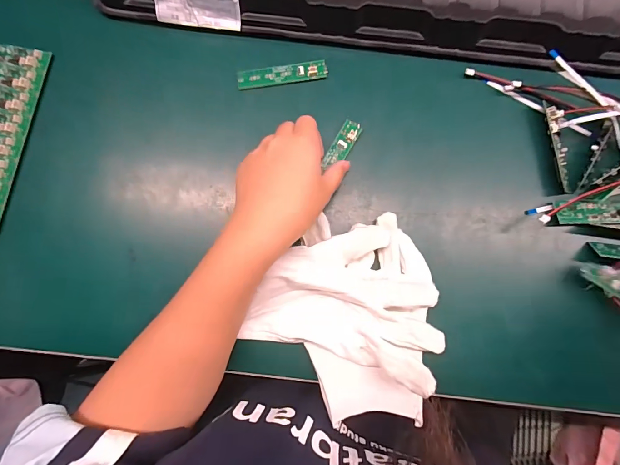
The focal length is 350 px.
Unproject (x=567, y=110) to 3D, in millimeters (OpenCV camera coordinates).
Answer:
(231, -110, 322)

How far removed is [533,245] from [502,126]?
0.11 m

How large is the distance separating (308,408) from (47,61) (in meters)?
0.39

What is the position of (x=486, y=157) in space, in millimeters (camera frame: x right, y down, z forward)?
(162, -68, 327)

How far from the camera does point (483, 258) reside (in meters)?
0.32

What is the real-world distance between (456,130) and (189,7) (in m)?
0.27

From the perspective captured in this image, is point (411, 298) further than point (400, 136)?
No

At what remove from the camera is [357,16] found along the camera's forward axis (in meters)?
0.32

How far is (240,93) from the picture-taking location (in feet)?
1.08

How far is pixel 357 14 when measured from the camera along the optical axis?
31.9 centimetres

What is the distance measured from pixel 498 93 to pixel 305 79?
0.18 meters

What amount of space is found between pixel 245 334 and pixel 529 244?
0.852 ft

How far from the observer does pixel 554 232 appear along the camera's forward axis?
31.4 centimetres

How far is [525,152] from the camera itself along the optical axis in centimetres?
32.4

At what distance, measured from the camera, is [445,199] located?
0.32 meters

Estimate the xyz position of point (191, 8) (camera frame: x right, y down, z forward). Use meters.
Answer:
(-0.108, -0.204, 0.321)

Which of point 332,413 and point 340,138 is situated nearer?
point 332,413

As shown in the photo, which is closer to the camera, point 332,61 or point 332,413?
point 332,413

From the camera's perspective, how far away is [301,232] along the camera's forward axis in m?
0.26

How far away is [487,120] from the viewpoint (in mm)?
331

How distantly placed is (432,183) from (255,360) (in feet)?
0.73
